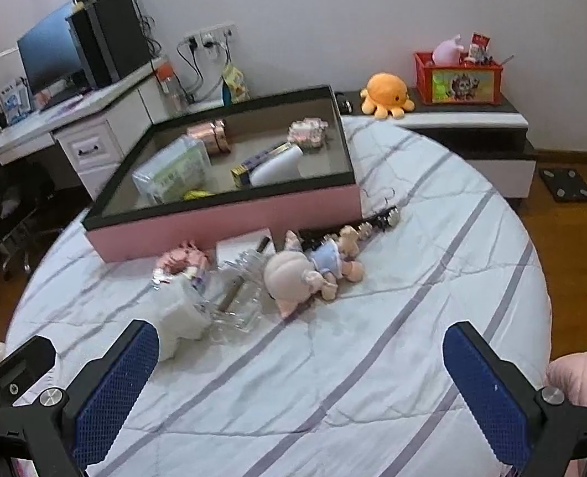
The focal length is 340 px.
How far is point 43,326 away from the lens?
0.929 feet

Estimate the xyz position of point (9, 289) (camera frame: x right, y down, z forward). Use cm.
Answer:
(-170.1, 31.8, 149.7)

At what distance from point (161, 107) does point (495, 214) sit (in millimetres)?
1447

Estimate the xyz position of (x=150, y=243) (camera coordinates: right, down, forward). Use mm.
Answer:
(-143, 6, 321)

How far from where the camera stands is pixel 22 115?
1.57 meters

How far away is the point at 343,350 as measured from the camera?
22.1 cm

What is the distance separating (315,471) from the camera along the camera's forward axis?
0.535 ft

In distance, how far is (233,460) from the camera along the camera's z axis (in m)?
0.17

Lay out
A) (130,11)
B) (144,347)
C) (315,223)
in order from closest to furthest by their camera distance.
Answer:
(144,347), (315,223), (130,11)

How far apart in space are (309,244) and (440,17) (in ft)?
4.35

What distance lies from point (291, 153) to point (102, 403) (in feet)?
0.90

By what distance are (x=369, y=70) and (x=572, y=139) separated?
3.735ft

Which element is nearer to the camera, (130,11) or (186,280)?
(186,280)

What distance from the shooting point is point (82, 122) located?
3.422 feet

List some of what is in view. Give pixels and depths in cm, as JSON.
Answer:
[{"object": "orange plush", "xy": [385, 92], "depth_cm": 107.7}, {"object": "red bin", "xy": [457, 76], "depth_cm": 104.6}, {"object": "doll", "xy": [305, 272], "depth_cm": 24.2}]

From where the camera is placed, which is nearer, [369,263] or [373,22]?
[369,263]

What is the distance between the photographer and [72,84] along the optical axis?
1389 millimetres

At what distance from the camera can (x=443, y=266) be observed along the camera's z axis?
250 millimetres
